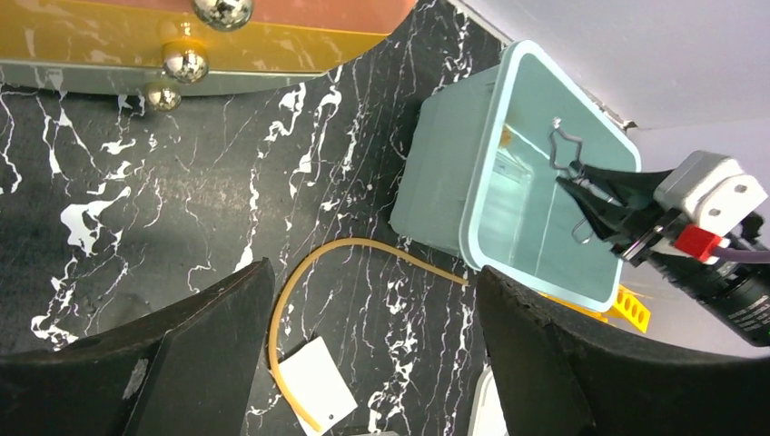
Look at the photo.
In terms of the image's left and right, which way does the teal bin @ 488,173 go to reach the white tag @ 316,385? Format: JSON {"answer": "left"}
If the gripper travels 2 cm the way it's pointing, do its fingertips stop short of the point level with the white tag? Format: JSON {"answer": true}
